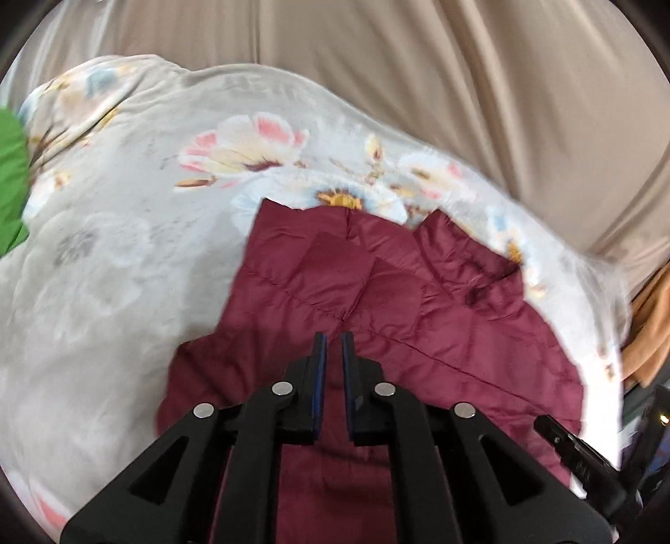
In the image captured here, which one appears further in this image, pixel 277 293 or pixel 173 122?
pixel 173 122

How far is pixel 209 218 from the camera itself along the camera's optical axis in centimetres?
26.8

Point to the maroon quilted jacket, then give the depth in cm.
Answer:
(377, 301), 21.0 cm

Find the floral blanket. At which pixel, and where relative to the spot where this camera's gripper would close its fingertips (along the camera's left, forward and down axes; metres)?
(126,234), offset (0.235, 0.088, -0.080)

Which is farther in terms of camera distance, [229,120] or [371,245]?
[229,120]

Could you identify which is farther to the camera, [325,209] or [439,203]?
[439,203]

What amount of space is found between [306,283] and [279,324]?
0.145ft

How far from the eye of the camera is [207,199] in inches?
11.14

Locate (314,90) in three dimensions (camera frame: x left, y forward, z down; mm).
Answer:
(41, 398, -349)

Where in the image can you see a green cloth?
[11,184]

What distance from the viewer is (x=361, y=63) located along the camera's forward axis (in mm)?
338

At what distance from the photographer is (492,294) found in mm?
303

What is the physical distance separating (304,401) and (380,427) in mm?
25

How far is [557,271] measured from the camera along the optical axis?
415 millimetres

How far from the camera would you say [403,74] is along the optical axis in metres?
0.329

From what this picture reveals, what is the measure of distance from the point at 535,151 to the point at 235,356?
567 millimetres

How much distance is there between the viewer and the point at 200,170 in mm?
306

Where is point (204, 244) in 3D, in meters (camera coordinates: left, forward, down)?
(0.138, 0.247, -0.033)

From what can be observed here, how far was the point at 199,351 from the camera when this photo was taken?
0.160m

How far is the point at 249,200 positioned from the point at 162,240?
0.119 meters
